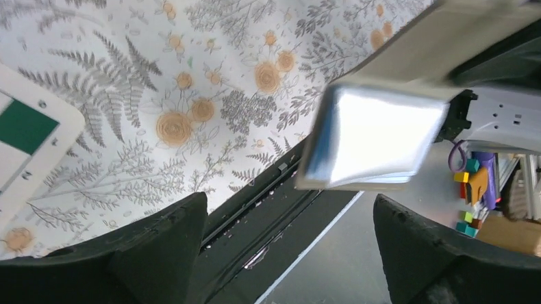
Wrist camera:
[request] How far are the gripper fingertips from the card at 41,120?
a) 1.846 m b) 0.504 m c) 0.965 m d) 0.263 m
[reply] d) 0.263 m
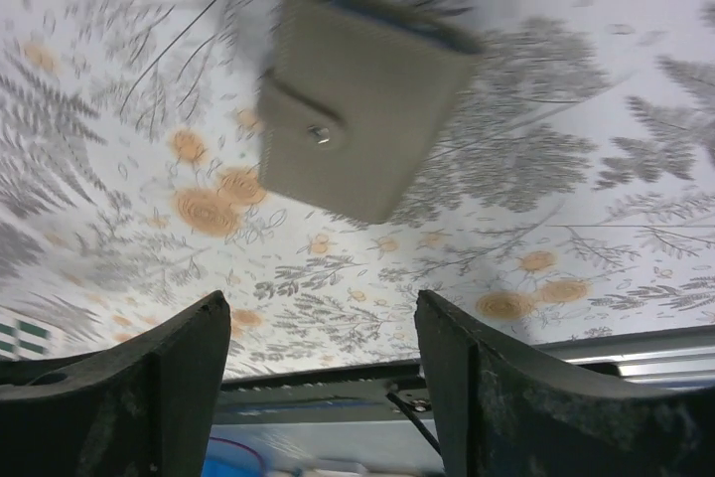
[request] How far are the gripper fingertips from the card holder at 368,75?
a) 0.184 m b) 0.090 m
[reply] b) 0.090 m
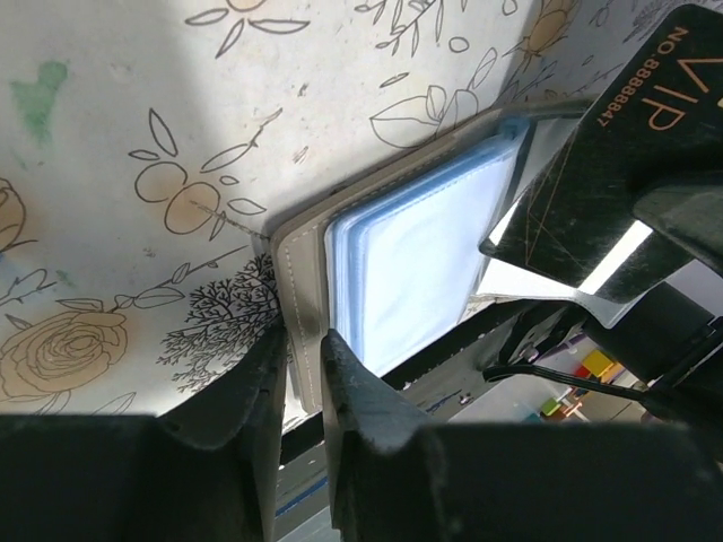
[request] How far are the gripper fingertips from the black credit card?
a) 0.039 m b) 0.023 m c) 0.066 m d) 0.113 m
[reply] d) 0.113 m
